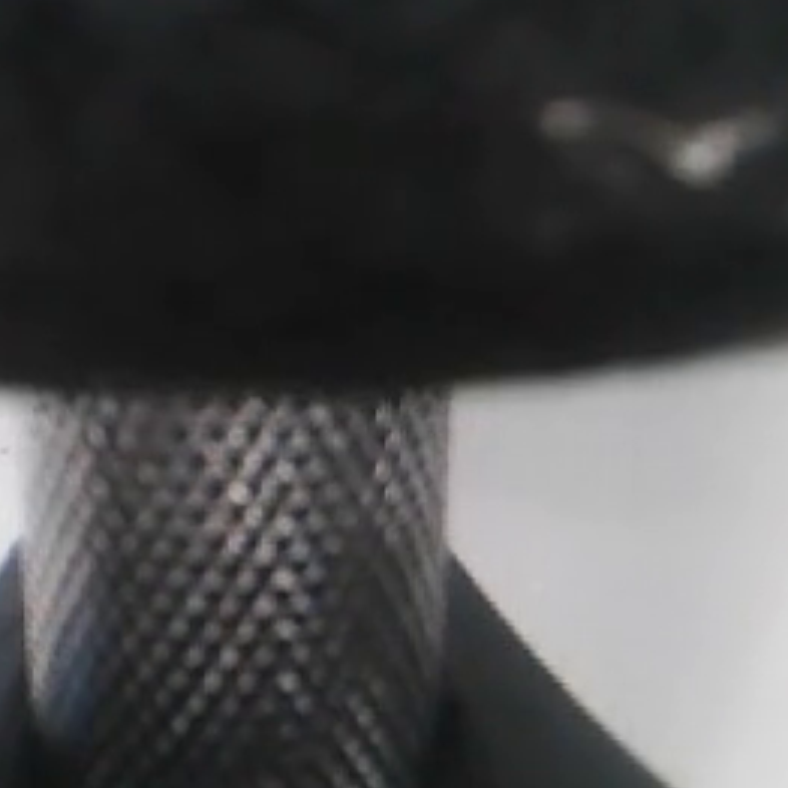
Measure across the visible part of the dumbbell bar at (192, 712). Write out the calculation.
Real size ~ 2.3 cm
Endpoints: (34, 712), (431, 712)
Size in the image = 431 - 34 = 397 px
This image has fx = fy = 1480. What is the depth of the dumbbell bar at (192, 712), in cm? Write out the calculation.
Depth = focal length * real size / size in the image = 1480 * 2.3 / 397 = 8.6 cm
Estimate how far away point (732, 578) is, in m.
0.162
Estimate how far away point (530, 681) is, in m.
0.091
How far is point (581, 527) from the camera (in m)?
0.163
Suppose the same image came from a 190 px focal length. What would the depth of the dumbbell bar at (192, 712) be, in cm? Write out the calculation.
Depth = focal length * real size / size in the image = 190 * 2.3 / 397 = 1.1 cm
